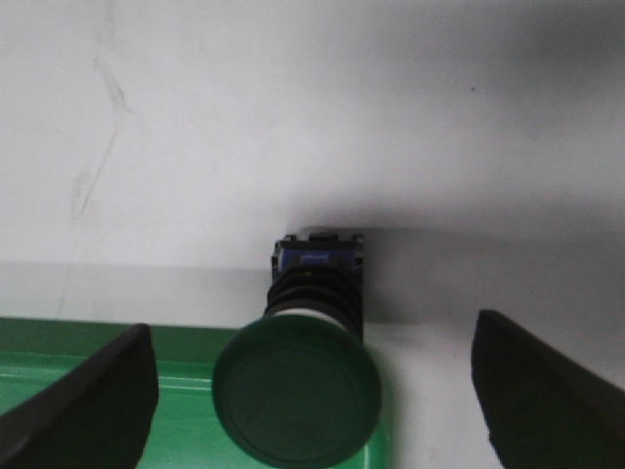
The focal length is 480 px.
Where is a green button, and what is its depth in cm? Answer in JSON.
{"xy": [298, 390], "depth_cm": 10.7}
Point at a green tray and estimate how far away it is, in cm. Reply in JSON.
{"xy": [40, 351], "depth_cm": 19.9}
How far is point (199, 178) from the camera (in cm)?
17.9
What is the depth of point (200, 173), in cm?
17.8
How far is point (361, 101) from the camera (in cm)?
16.5
